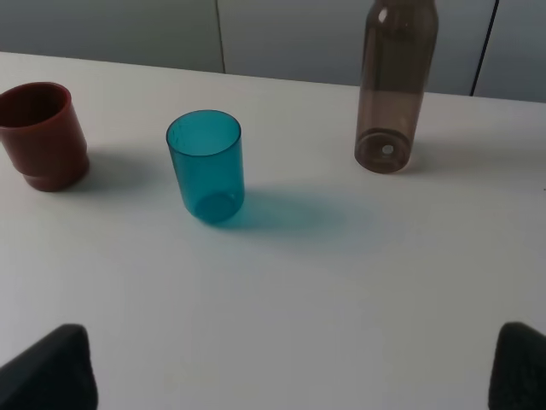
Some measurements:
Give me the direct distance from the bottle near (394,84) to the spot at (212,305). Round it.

27 cm.

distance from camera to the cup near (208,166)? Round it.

48 cm.

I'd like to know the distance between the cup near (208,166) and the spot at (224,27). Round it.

45 cm.

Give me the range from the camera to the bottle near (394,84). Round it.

51 cm.

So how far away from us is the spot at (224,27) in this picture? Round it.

85 cm.

